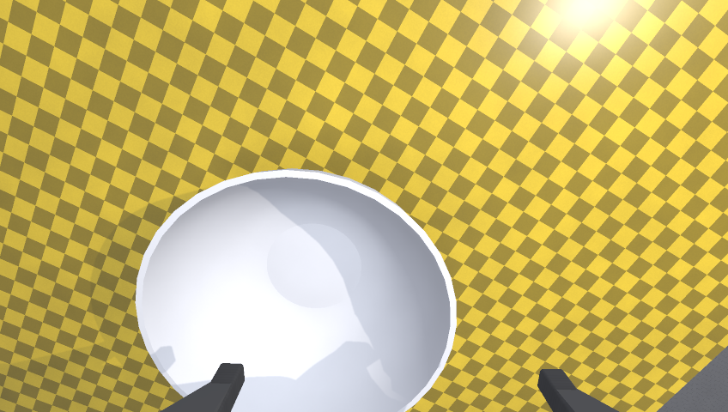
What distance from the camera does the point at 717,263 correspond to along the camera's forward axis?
0.23 metres

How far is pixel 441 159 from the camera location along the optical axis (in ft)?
0.68

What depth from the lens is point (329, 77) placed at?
19.1cm

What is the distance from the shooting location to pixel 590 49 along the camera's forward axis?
18.7cm

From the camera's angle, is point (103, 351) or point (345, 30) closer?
point (345, 30)

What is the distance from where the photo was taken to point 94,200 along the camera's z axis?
0.702 ft

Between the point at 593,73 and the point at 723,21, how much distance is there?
68 mm

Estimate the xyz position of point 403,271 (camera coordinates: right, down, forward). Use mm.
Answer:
(24, 39, 206)

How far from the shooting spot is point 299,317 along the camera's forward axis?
23.3cm

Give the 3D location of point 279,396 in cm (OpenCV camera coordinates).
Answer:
(-5.1, 11.5, 20.9)

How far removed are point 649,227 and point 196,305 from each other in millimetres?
281

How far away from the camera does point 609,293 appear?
0.23 m

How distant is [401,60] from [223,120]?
106 millimetres

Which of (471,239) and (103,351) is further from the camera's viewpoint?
(103,351)

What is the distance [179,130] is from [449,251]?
18.0cm

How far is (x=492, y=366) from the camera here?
9.97 inches
